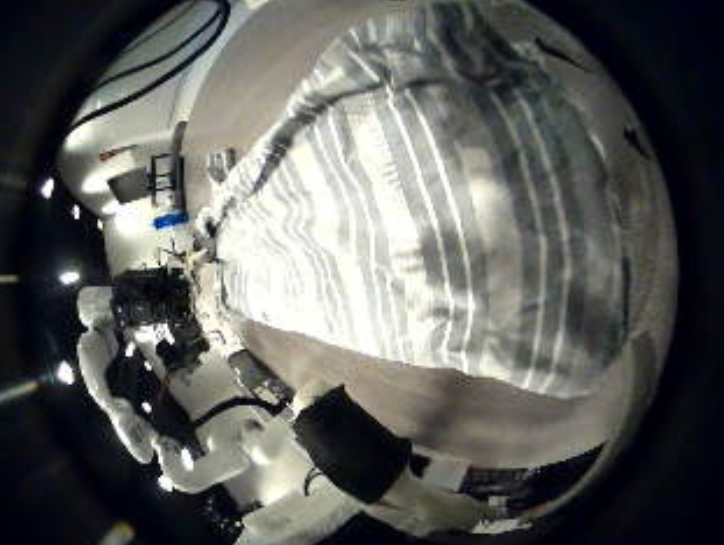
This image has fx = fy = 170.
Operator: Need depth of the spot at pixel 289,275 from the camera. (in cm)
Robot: 20.5 cm
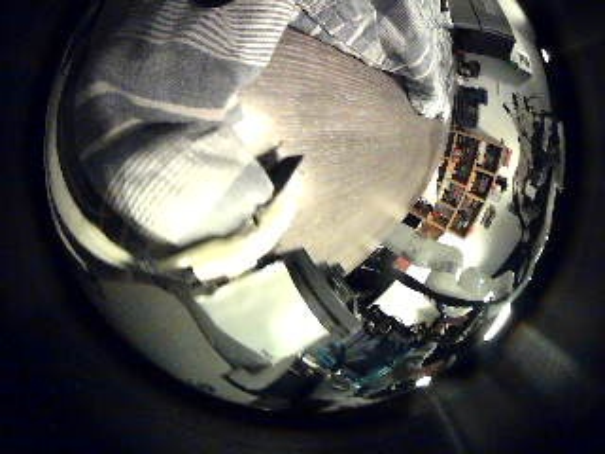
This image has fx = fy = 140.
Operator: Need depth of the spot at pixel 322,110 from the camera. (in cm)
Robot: 6.6 cm
